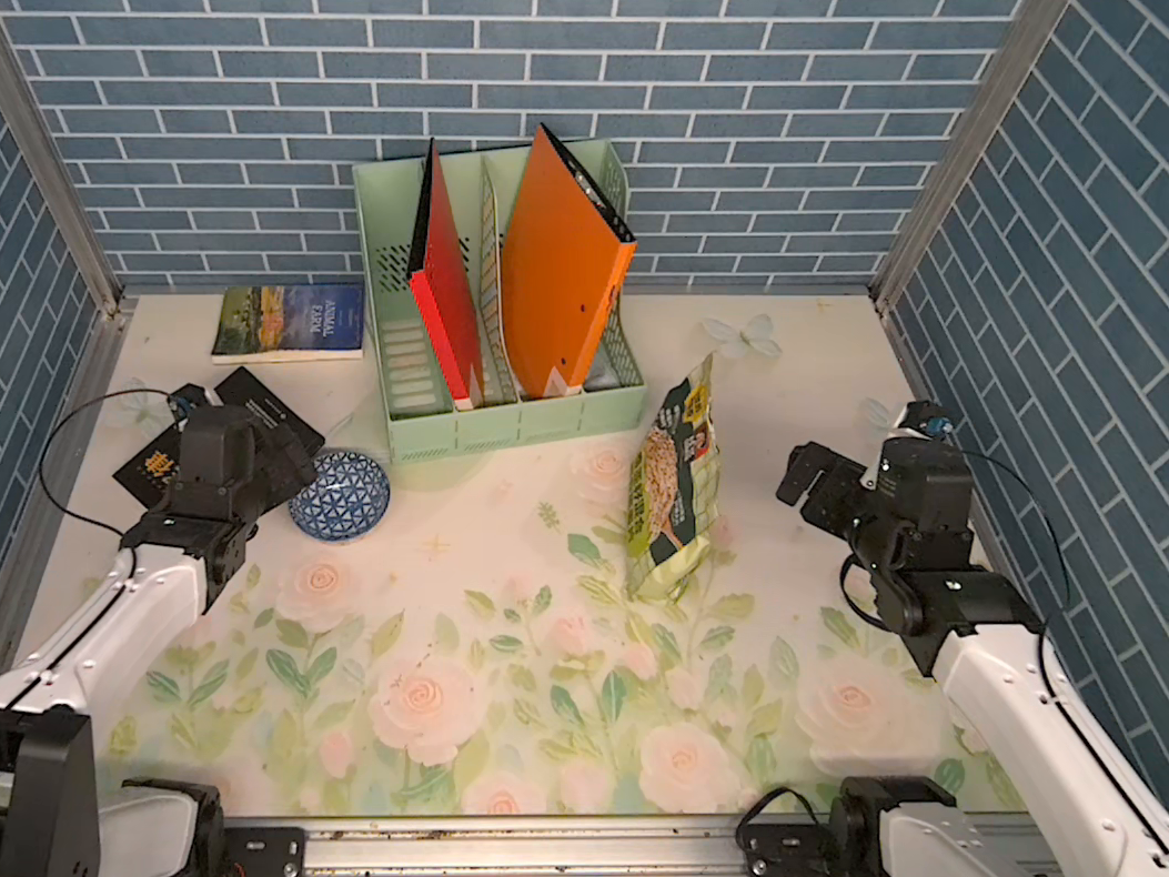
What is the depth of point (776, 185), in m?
1.122
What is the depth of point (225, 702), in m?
0.849
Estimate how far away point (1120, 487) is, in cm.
83.3
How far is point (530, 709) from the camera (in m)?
0.848
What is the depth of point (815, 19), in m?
0.945
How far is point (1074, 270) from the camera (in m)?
0.898
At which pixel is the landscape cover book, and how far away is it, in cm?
(257, 323), 118.0 cm
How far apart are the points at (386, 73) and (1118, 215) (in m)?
0.808
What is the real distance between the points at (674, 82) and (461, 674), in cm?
73.7
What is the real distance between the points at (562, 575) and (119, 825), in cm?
53.5
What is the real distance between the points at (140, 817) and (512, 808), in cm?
36.7
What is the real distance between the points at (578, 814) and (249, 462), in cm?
46.3
